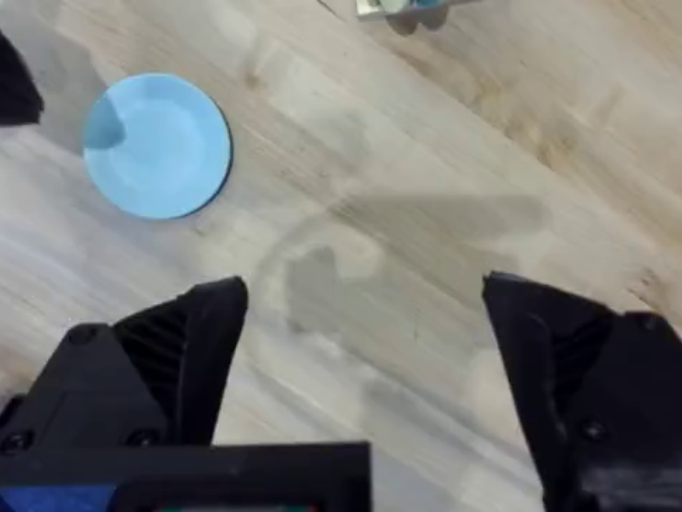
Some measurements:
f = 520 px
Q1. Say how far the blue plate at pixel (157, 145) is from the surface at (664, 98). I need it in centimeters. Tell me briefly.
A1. Just about 42.4 cm.

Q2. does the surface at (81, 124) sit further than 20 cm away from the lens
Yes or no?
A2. yes

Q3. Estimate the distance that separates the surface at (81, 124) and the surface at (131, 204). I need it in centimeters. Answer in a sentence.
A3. I'd say 7.5 cm.

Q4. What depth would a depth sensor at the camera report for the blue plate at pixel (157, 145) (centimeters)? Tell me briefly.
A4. Roughly 42.3 cm.

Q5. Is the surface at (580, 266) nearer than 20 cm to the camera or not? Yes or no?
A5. no

